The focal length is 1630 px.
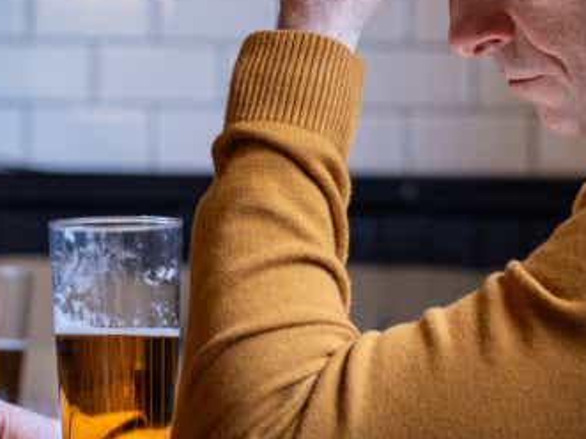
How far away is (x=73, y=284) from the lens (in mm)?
994

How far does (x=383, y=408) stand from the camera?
0.83 meters

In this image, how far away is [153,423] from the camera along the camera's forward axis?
39.1 inches

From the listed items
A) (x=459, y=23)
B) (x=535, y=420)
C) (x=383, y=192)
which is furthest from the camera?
(x=383, y=192)

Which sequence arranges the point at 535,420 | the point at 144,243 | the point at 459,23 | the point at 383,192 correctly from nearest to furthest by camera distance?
the point at 535,420, the point at 144,243, the point at 459,23, the point at 383,192

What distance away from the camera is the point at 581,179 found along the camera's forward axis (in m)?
3.51

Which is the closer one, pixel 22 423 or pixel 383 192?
pixel 22 423

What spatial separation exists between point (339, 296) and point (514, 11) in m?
0.30

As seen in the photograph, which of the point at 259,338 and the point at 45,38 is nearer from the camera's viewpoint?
the point at 259,338

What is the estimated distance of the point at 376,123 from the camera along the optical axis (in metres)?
3.51

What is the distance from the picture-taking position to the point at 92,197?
3406 mm

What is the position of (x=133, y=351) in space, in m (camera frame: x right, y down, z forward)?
(-0.10, 0.08, 0.98)

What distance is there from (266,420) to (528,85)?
43cm

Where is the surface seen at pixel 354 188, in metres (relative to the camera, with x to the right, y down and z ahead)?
(0.13, -0.06, 3.39)

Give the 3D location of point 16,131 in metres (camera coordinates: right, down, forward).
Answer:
(-0.59, -0.19, 3.47)

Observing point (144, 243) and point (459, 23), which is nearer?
point (144, 243)

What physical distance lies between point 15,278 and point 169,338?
447 mm

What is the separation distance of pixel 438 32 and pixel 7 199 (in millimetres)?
989

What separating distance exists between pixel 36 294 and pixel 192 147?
2.03ft

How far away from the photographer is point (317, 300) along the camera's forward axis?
2.96 feet

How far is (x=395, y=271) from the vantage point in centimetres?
319

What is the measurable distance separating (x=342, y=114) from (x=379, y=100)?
258 cm

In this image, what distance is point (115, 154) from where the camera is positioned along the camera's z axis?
3474mm
